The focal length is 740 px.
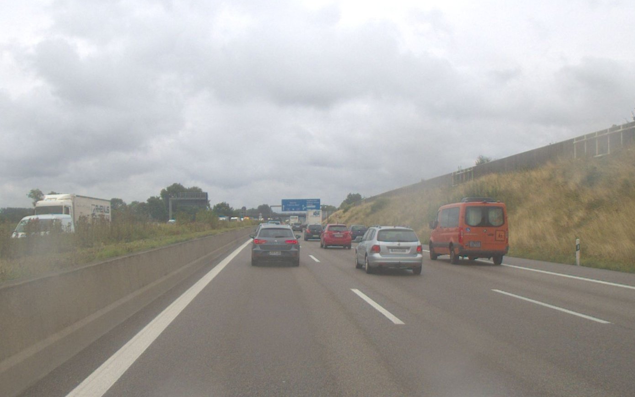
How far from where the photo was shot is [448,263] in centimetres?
2883

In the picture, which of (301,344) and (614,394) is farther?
(301,344)

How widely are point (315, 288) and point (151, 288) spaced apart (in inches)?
186

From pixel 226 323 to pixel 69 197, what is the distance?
53.8 meters

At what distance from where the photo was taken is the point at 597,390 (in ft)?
23.3

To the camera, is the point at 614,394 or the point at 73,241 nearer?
the point at 614,394

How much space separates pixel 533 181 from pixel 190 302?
53261 millimetres

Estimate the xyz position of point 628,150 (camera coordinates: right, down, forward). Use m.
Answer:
(20.91, -3.08, 50.75)

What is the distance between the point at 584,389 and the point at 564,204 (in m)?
43.5

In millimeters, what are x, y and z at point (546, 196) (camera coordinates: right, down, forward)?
(16651, -102, 54692)

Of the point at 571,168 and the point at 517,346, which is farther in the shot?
the point at 571,168

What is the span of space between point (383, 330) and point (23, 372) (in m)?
5.59

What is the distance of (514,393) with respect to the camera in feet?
22.3

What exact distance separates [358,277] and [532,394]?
568 inches

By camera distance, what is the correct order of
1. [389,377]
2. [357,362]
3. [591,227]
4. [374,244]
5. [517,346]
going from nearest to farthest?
[389,377], [357,362], [517,346], [374,244], [591,227]

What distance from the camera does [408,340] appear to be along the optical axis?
9787 mm

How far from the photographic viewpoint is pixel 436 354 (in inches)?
345

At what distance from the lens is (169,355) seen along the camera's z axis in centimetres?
846

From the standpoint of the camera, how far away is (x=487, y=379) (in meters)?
7.38

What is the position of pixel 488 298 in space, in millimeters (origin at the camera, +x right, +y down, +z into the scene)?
(3577, 2001, 15615)

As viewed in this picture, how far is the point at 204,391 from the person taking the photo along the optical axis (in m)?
6.62

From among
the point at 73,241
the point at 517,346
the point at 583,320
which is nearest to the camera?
the point at 517,346

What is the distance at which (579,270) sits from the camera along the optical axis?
2529 centimetres
